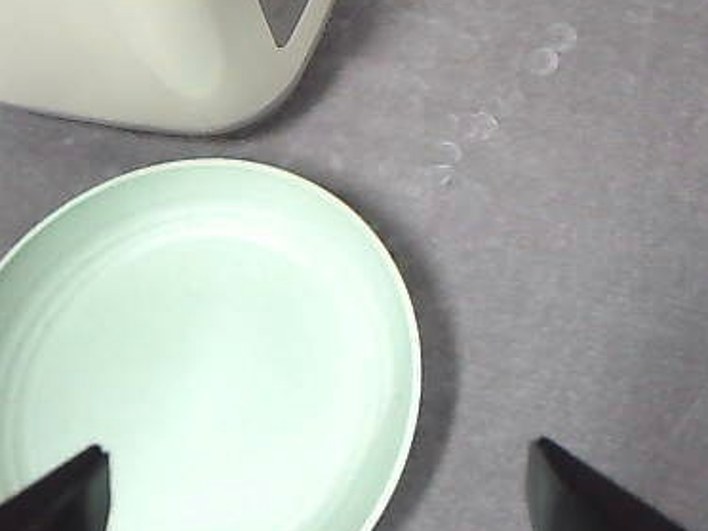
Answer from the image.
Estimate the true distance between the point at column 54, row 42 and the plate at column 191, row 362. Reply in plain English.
The point at column 54, row 42 and the plate at column 191, row 362 are 14.3cm apart.
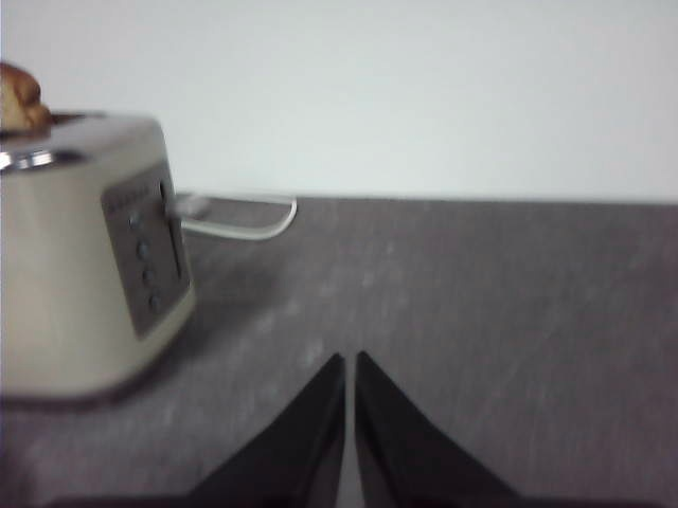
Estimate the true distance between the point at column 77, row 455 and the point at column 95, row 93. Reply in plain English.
The point at column 77, row 455 and the point at column 95, row 93 are 61.3cm apart.
